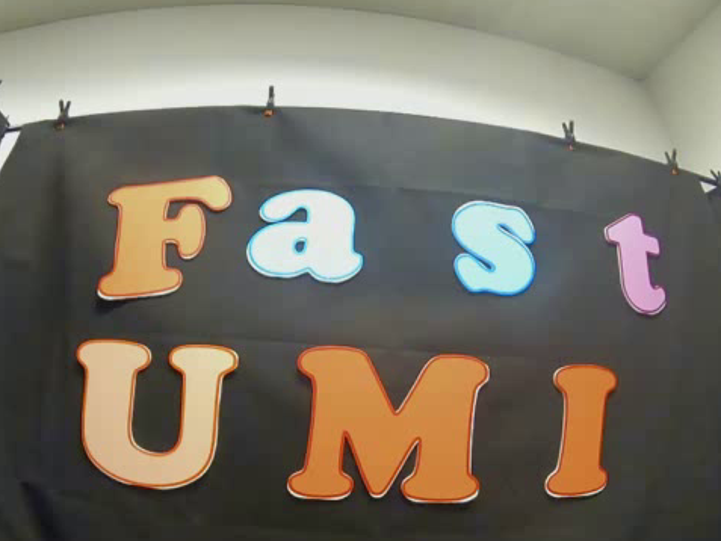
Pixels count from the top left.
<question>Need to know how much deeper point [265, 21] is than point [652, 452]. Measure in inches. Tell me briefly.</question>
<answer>That's about 31.6 inches.</answer>
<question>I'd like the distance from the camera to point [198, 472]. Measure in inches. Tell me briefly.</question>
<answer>Its depth is about 30.3 inches.</answer>
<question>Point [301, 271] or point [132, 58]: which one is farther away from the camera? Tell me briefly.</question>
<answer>Point [132, 58] is the more distant one.</answer>
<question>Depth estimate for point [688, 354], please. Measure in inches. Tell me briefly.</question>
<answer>Roughly 34.2 inches from the viewpoint.</answer>
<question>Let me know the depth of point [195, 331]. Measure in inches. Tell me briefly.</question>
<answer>It's roughly 34.5 inches from the lens.</answer>
